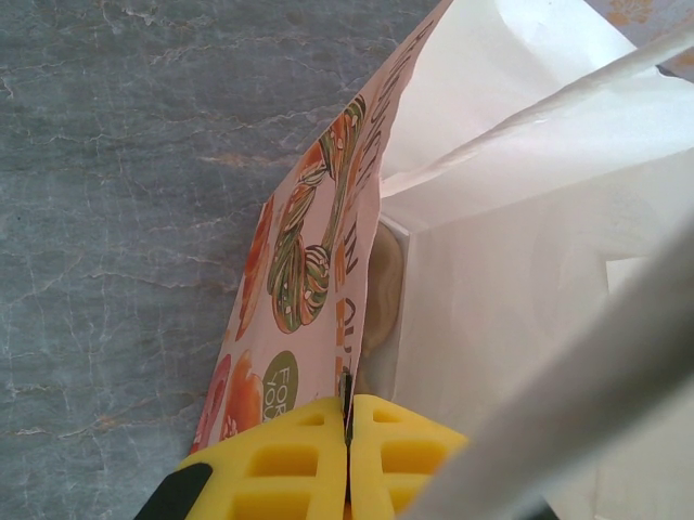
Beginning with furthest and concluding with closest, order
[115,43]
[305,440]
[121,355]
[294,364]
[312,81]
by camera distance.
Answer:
[312,81] → [115,43] → [121,355] → [294,364] → [305,440]

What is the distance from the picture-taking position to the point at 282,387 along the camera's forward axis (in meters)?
0.137

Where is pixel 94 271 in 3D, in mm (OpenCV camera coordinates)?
(-171, 7, 293)

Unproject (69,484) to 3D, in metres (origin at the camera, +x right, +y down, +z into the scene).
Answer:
(-0.175, 0.145, 0.273)

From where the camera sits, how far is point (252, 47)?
14.11 inches

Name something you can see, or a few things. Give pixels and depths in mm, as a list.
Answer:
- printed wall (310,271): 141 mm

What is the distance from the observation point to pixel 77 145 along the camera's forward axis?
298 mm

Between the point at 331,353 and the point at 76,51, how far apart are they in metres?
0.325

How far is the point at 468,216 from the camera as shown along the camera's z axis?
284mm

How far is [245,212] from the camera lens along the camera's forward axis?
34.0 cm

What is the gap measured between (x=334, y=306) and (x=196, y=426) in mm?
244

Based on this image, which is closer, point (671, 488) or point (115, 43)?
point (671, 488)

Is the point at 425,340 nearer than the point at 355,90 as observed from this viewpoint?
Yes

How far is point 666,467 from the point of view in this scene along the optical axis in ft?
0.742

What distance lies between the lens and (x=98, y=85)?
30.8 centimetres

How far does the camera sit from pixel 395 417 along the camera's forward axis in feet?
0.263

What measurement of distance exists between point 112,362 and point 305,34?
12.34 inches

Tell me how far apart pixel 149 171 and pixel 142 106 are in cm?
5.0
